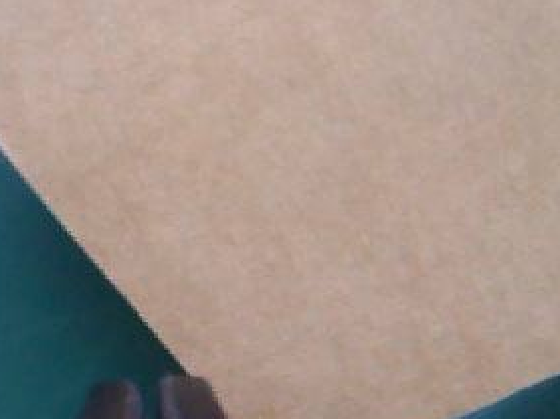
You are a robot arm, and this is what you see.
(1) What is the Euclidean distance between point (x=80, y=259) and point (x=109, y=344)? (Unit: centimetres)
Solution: About 1.8cm.
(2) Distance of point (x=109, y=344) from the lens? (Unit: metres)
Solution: About 0.194m.
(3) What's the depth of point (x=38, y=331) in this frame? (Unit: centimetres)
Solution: About 19.1cm.
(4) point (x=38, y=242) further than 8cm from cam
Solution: Yep.
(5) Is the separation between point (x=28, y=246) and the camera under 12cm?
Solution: Nope.
